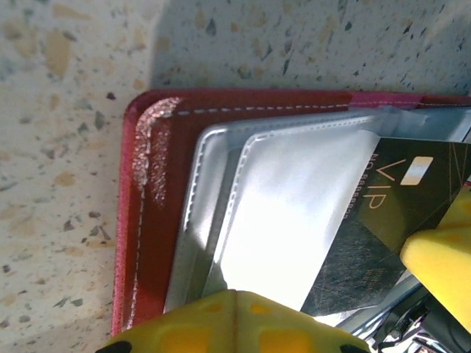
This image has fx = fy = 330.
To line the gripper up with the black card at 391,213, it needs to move 2 inches to the right.
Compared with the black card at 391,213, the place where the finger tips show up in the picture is lower.
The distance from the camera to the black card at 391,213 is 5 inches.
